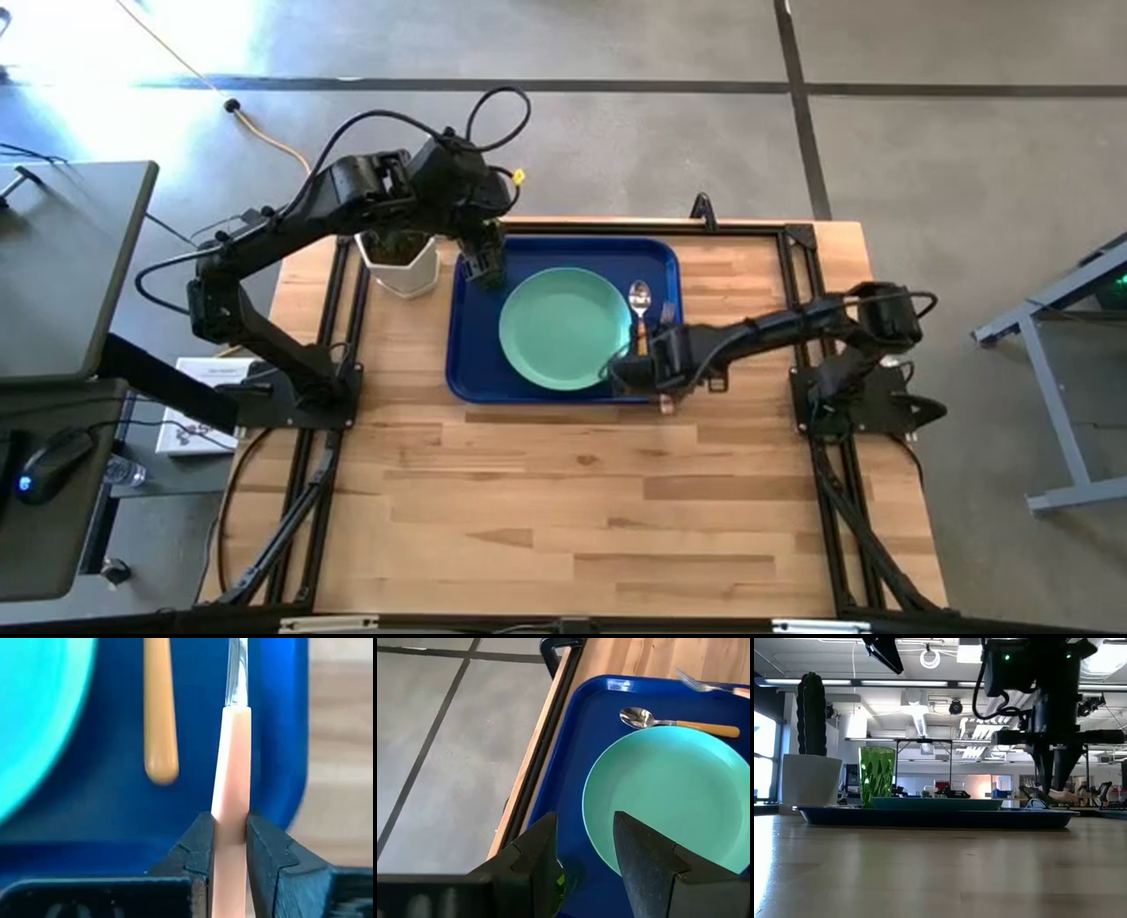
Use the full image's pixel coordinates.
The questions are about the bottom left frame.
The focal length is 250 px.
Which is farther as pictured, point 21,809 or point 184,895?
point 21,809

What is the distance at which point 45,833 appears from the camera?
16.7 centimetres

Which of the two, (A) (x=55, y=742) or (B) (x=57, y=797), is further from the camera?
(B) (x=57, y=797)

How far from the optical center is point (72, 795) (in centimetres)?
16.4

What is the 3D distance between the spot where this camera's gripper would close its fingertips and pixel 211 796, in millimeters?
52

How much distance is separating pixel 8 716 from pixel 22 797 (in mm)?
64

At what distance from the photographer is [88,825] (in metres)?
0.165

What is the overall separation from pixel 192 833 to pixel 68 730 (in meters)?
0.078

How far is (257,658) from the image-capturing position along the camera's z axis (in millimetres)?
150

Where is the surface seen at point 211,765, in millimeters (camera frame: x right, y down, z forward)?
(16, -8, 157)

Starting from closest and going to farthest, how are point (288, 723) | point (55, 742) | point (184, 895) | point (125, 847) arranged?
point (184, 895), point (55, 742), point (288, 723), point (125, 847)

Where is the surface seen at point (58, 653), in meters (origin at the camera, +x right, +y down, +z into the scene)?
(-0.075, -0.073, 0.151)

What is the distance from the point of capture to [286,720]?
0.462 feet

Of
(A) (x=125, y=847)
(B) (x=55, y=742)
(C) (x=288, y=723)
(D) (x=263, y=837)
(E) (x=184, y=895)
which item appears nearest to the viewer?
(E) (x=184, y=895)

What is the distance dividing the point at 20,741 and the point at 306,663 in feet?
0.559

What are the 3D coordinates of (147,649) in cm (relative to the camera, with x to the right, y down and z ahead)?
(-2.1, -7.1, 14.1)

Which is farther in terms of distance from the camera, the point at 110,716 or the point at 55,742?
the point at 110,716

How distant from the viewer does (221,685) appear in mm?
154

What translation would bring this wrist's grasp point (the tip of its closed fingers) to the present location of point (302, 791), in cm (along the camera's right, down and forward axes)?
(4.8, -1.1, 3.0)

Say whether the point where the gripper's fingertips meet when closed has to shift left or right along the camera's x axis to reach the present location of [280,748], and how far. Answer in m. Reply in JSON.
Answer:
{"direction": "right", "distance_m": 0.038}

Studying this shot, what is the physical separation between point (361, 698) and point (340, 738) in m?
0.028

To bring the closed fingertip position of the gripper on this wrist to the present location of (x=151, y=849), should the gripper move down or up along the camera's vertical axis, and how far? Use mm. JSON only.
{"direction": "down", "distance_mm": 26}

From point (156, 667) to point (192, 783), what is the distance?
0.230ft

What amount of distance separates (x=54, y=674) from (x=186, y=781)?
0.327 feet

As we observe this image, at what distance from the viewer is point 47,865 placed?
154 mm

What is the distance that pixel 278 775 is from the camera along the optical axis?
0.479ft

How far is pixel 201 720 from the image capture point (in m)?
0.156
